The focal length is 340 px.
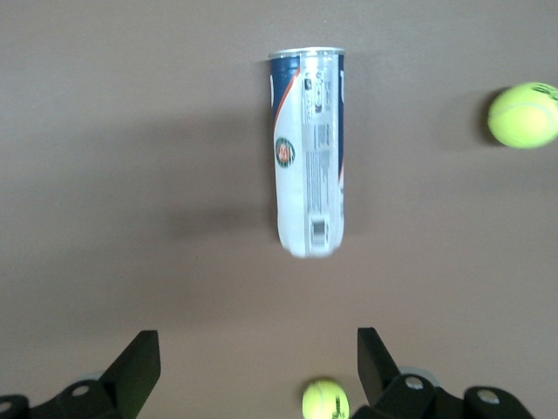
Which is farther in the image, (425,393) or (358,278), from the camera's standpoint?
(358,278)

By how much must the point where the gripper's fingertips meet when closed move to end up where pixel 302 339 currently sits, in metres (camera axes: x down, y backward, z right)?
(0.126, -0.324, 0.041)

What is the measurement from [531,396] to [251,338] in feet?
1.490

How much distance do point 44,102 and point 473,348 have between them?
2.140 feet

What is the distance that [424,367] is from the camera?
0.509 meters

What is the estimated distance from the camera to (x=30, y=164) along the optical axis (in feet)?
1.305

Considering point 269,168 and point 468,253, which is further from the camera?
point 468,253

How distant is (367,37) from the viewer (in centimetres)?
35.3

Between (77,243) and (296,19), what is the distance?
37.9 cm

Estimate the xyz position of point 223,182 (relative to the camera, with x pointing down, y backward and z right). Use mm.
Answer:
(-34, -408, -69)

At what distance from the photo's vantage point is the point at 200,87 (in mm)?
370

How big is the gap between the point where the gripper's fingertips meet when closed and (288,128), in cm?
20.9

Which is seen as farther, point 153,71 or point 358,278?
point 358,278

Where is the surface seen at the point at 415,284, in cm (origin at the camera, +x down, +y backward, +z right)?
(10.0, -45.8, 18.3)

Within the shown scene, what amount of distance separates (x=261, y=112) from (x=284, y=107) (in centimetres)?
7.0

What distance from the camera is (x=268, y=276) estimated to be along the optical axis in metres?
0.452

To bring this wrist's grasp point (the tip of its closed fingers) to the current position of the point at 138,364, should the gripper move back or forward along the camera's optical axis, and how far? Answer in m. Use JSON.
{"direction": "back", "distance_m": 0.037}

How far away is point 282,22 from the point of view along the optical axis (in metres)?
0.348

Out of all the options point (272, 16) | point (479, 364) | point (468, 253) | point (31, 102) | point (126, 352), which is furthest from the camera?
point (479, 364)

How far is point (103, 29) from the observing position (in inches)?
13.75

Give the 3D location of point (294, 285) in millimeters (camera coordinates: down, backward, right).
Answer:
(100, -457, 18)

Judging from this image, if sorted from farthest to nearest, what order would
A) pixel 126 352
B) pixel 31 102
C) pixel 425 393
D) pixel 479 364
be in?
pixel 479 364 → pixel 31 102 → pixel 126 352 → pixel 425 393

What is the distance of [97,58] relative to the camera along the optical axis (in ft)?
1.178

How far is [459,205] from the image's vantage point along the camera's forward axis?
419 millimetres

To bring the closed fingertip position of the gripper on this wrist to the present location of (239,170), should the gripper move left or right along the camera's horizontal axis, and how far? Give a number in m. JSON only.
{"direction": "left", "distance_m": 0.039}

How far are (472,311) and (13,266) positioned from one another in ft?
2.069

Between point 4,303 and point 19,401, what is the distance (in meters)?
0.484
